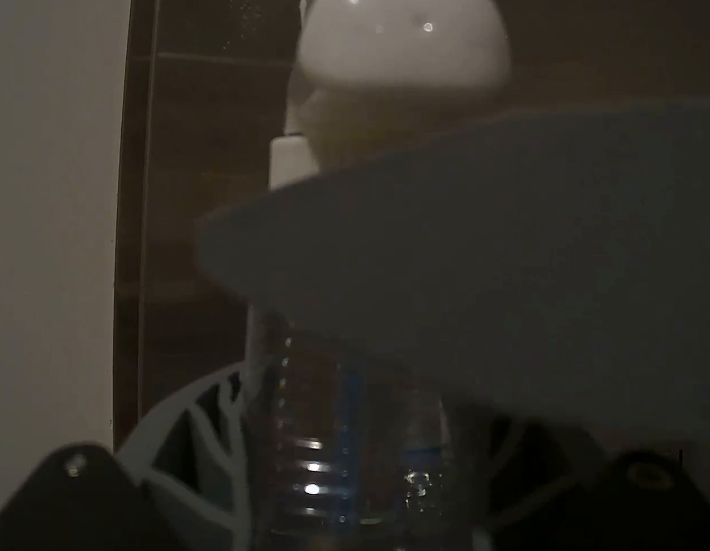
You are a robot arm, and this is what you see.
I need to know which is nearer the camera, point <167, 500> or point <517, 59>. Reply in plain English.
It's point <167, 500>.

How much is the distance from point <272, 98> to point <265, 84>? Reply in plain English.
Best guess: 0.7 centimetres.

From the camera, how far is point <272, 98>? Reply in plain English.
Estimated at 22.3 centimetres.

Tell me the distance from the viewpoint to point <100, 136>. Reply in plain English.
About 22.3 centimetres from the camera.

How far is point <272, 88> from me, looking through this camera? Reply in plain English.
It's roughly 22.3 centimetres from the lens.

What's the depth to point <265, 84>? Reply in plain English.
Approximately 22.2 centimetres.

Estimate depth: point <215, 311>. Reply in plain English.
Estimated at 22.1 centimetres.

